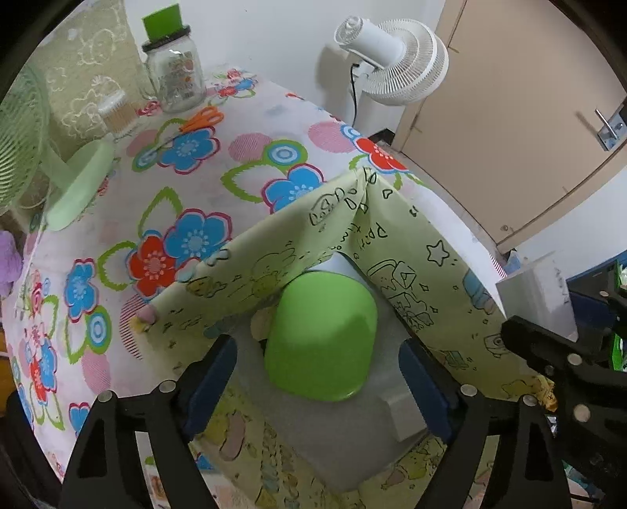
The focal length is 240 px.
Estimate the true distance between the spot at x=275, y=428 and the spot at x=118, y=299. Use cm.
19.7 cm.
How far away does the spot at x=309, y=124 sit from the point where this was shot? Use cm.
26.6 cm.
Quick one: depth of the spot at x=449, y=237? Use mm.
228 mm.
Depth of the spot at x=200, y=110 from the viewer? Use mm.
273 mm.
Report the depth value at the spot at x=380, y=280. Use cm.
16.9 cm.
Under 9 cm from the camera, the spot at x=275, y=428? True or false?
False.
